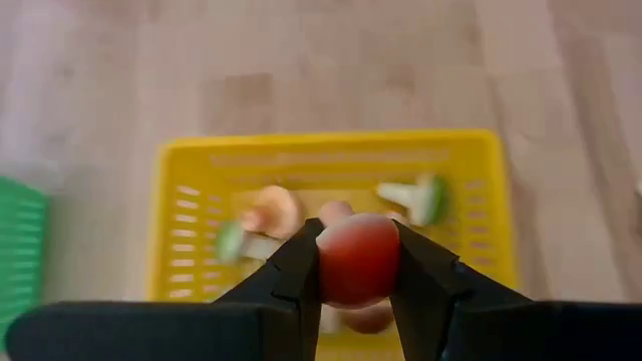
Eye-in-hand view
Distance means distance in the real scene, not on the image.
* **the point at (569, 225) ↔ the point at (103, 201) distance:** 28.2 centimetres
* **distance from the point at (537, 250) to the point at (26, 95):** 34.7 centimetres
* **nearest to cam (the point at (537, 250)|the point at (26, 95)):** The point at (537, 250)
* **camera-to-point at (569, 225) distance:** 18.4 centimetres
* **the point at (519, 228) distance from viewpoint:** 18.5 centimetres
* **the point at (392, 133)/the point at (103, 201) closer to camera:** The point at (392, 133)
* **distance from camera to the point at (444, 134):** 14.1 centimetres
